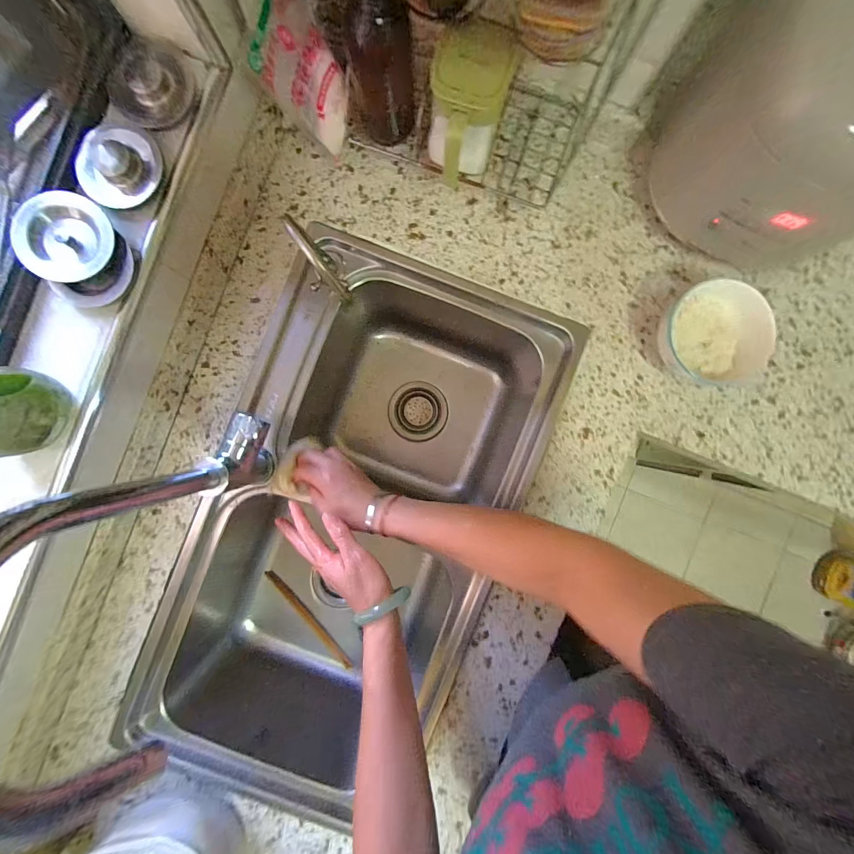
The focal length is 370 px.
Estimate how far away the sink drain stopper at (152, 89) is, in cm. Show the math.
Edges: (150, 38), (150, 131)
Actual size ≈ 9.2 cm
Size in the image = 131 - 38 = 93 px
Depth = focal length × actual size / size in the image = 370 × 9.2 / 93 = 36.6 cm
